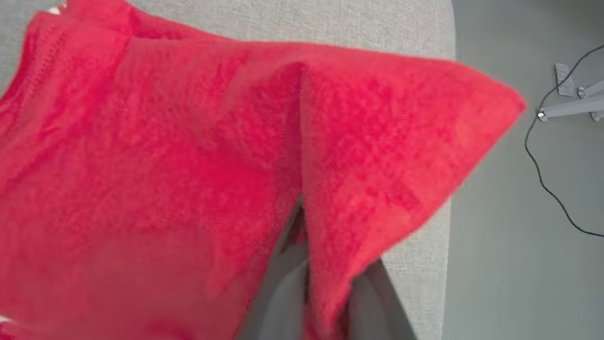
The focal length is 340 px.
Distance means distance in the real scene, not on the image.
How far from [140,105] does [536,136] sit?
3.671 feet

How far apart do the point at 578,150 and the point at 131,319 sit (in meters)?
1.263

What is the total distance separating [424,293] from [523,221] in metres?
0.829

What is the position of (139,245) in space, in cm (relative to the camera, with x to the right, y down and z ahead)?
(-7.0, 3.2, 14.7)

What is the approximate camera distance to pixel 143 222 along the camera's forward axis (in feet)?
0.489

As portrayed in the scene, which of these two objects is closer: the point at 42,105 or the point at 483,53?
the point at 42,105

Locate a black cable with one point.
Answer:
(559, 202)

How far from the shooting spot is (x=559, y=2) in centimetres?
112.8

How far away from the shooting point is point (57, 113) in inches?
6.10

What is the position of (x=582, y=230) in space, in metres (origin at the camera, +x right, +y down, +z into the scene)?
(0.818, 0.176, 0.956)

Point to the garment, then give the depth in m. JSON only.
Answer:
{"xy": [160, 184], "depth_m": 0.150}

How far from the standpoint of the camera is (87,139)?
6.20 inches

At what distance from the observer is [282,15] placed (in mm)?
233

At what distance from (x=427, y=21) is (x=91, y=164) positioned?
27.5 centimetres

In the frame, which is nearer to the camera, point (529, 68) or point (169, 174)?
point (169, 174)

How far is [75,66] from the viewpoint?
0.507 feet

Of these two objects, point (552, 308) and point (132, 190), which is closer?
point (132, 190)

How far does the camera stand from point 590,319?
2.963ft

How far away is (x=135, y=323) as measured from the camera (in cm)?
14.6
